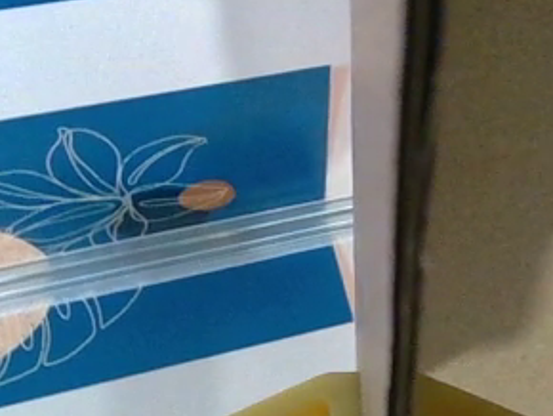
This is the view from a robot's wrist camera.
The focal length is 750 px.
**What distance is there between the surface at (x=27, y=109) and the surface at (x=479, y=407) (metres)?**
My estimate is 0.62 m.

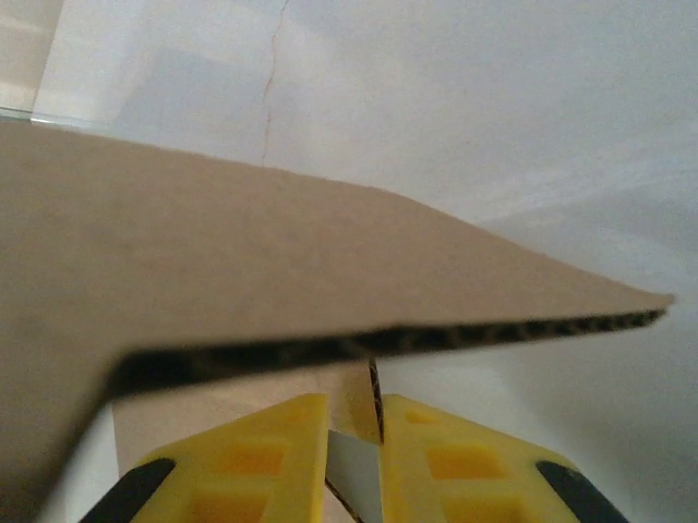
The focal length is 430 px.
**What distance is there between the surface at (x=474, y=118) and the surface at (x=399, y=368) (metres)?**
My estimate is 0.07 m.

